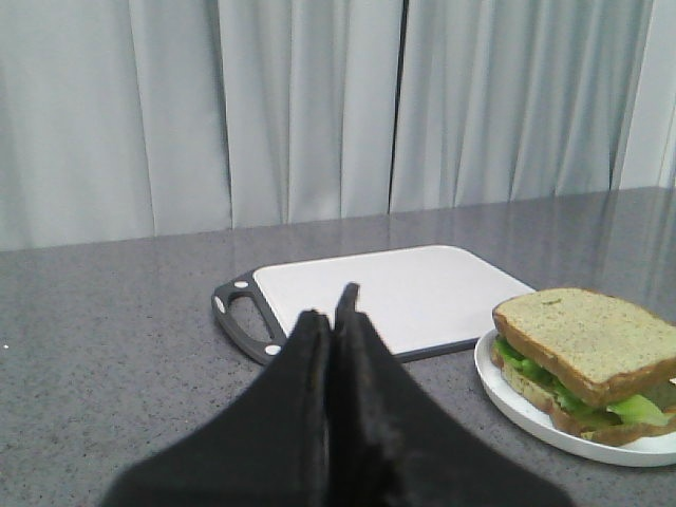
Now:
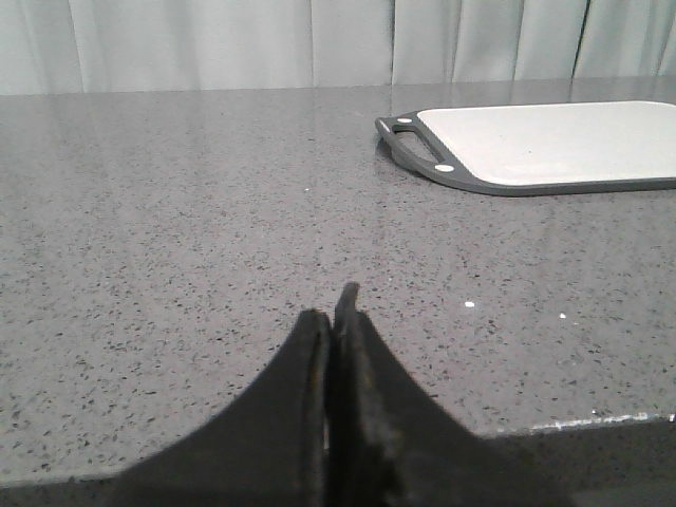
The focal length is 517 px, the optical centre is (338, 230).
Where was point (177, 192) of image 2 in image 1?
[4, 413]
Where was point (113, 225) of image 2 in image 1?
out of view
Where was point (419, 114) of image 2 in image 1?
[255, 274]
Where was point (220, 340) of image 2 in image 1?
out of view
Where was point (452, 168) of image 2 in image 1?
[280, 349]
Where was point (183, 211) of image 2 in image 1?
[10, 442]
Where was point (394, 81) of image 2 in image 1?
[234, 225]
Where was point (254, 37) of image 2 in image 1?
[90, 195]
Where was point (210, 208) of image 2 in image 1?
[40, 434]
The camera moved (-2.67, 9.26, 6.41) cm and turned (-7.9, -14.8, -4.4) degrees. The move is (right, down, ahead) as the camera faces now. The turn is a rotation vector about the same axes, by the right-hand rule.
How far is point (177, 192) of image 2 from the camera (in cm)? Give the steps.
Match in image 1: (4, 413)
Lens distortion: small
Without the rotation = (4, 413) rotated by (7.9, 14.8, 4.4) degrees = (168, 302)
Parallax in y = 302 − 192 = 110 px
Pixels from centre = 302 − 230 = 72 px
Depth = (focal length × move down − pixels from centre × move ahead) / parallax = (517 × 9.26 − 72 × 6.41) / 110 = (4787.42 − 461.52) / 110 = 4325.9 / 110 = 39.3 cm
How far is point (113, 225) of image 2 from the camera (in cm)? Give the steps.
Match in image 1: out of view, so can't triangulate
Depth ≈ 34.5 cm
